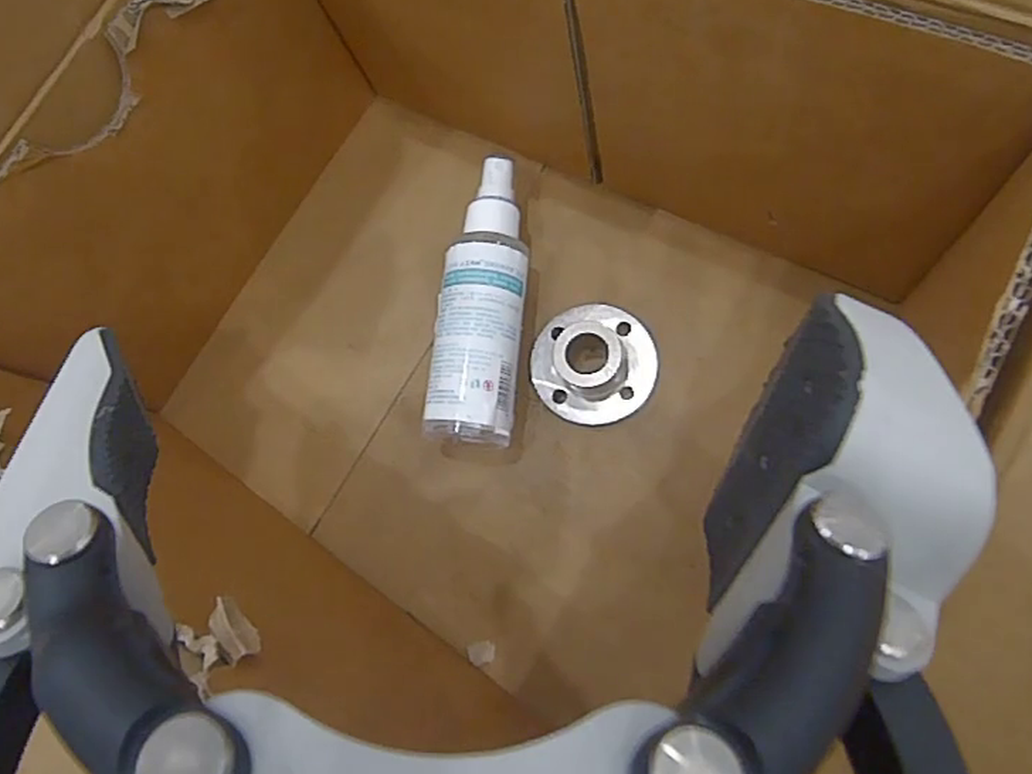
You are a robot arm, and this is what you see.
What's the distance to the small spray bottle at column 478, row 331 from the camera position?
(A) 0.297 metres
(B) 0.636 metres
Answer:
A
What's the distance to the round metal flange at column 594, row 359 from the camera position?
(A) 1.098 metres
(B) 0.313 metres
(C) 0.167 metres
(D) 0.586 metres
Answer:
B
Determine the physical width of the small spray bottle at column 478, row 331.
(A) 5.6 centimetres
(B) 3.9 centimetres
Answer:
B
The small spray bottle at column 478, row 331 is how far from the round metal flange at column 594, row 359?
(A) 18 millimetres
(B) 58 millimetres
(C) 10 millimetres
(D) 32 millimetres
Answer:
B
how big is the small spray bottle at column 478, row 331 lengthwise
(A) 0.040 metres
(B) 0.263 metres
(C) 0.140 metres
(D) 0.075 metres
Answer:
C
